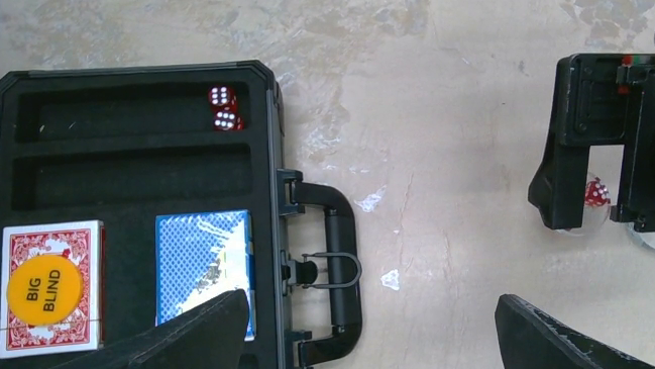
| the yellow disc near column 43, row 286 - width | 5.1 centimeters |
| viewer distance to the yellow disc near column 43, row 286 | 29.8 centimeters |
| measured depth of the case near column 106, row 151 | 32.4 centimeters |
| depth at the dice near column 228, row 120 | 33.7 centimeters |
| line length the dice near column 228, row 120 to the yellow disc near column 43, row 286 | 17.3 centimeters |
